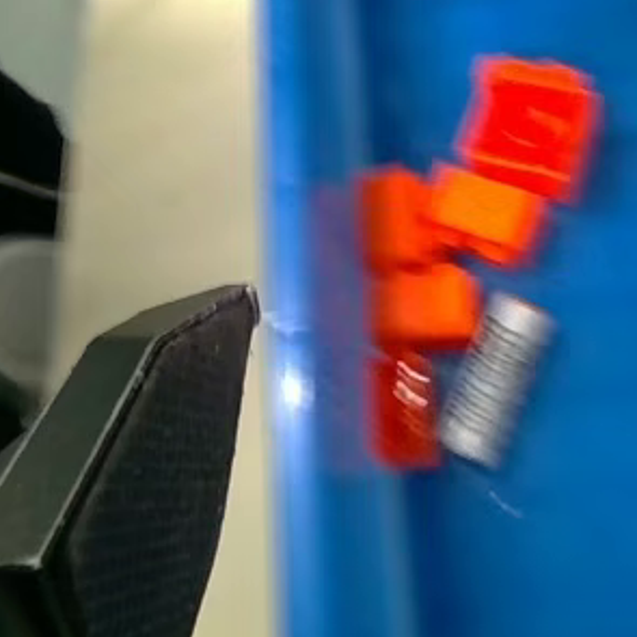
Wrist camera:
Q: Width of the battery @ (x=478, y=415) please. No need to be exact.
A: 19 mm.
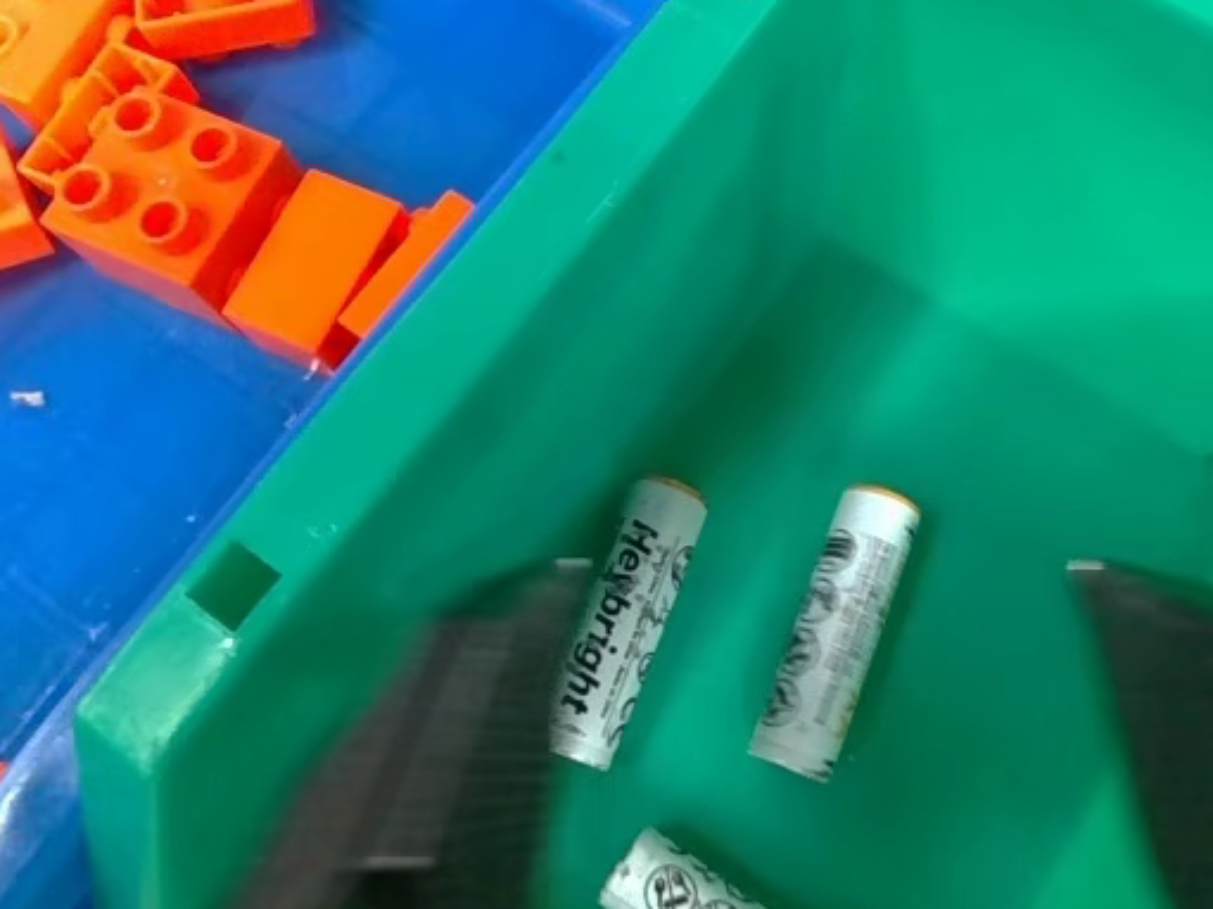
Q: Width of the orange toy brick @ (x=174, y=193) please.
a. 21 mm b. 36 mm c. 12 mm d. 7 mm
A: b
